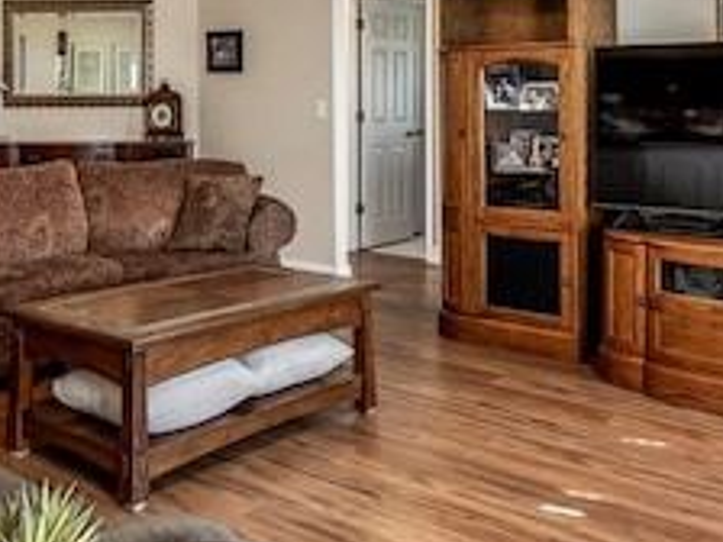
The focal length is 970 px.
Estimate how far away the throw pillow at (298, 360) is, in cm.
354.1
